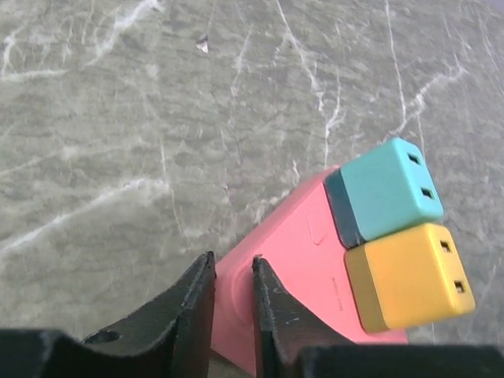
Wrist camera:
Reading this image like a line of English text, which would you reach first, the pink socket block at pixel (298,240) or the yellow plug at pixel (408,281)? the pink socket block
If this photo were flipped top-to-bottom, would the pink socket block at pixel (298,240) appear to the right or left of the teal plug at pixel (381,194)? left
